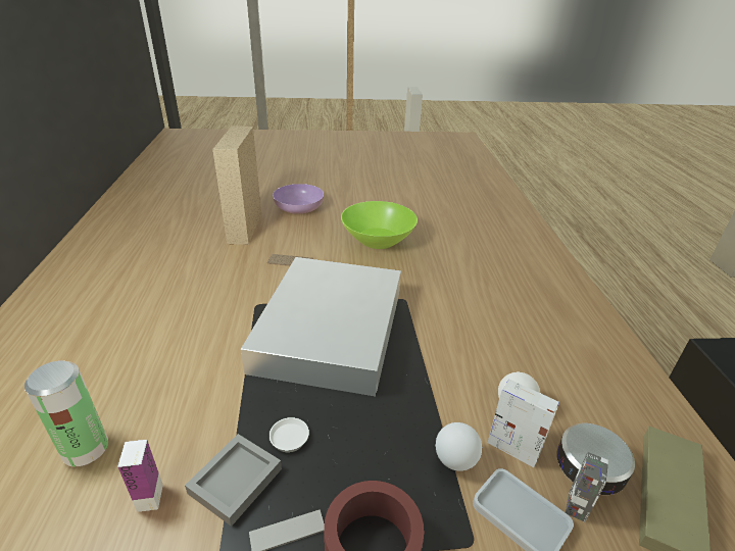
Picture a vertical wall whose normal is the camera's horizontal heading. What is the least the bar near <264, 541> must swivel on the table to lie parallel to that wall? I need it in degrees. 20 degrees
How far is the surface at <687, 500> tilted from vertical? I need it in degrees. 90 degrees
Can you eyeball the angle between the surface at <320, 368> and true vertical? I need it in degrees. 0 degrees
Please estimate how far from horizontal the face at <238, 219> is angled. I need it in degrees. 90 degrees
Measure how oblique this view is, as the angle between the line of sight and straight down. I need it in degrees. 56 degrees
